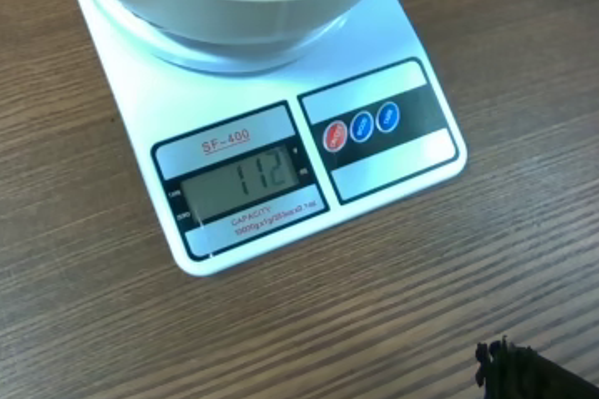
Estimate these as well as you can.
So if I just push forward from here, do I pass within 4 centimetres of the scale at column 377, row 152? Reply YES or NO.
NO
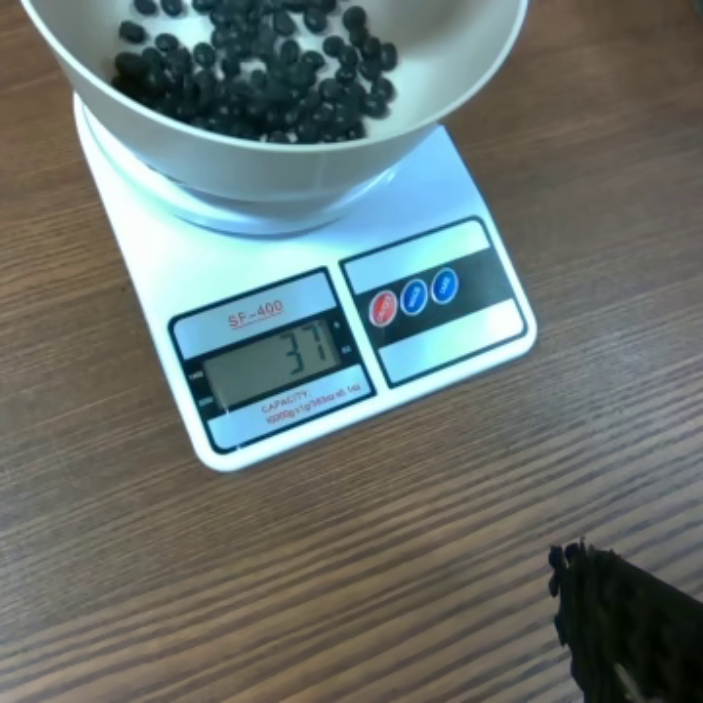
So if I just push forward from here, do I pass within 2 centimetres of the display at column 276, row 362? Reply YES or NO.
NO
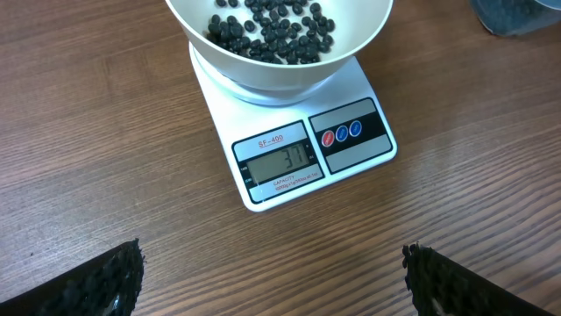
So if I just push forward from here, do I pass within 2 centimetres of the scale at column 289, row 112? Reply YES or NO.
YES
